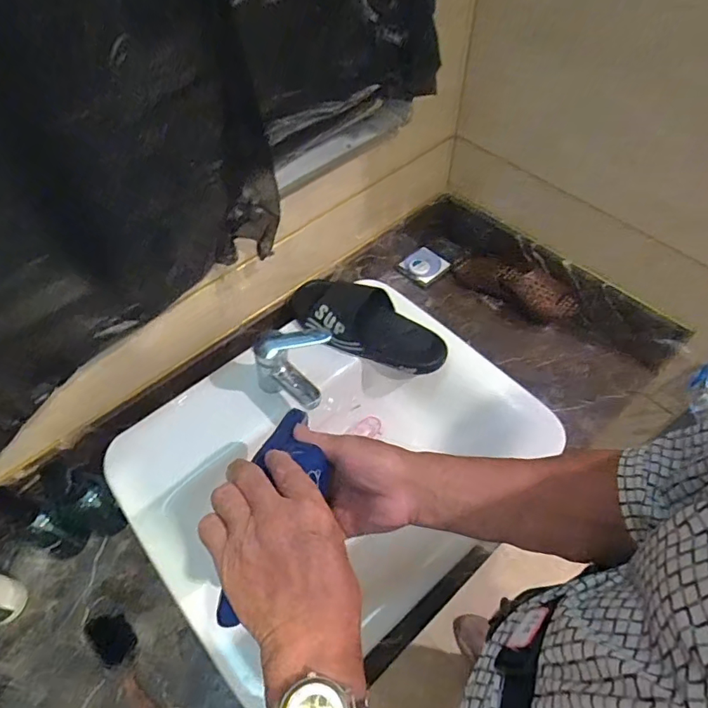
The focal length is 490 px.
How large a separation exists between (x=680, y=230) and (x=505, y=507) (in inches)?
20.05

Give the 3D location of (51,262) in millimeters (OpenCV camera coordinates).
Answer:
(-315, -95, 503)

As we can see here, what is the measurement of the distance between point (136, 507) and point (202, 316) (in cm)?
30.1

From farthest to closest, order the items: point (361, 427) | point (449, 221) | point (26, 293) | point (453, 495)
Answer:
point (449, 221)
point (361, 427)
point (26, 293)
point (453, 495)

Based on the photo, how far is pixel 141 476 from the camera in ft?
2.241

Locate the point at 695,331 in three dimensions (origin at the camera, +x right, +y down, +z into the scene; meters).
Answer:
(0.545, -0.035, 0.791)

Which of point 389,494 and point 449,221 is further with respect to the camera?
point 449,221

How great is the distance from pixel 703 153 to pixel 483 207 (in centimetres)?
40.7

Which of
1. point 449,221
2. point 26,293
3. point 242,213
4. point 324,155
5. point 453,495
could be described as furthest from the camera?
point 449,221

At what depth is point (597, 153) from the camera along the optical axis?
77.6 cm

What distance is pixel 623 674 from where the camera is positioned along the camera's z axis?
0.247m

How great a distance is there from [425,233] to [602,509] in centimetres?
74.1

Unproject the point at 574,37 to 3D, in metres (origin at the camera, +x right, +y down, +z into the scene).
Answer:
(0.305, -0.438, 0.694)

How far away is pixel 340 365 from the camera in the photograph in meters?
0.808

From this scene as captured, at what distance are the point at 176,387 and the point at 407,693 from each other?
96.1cm

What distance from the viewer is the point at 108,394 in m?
0.741

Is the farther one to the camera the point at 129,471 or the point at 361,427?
the point at 361,427

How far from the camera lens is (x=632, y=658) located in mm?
263

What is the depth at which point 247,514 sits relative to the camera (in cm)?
33.6

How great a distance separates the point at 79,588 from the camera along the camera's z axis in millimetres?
688

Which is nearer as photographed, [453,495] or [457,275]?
[453,495]

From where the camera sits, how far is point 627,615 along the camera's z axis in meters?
0.300

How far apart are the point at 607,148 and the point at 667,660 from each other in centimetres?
73.3
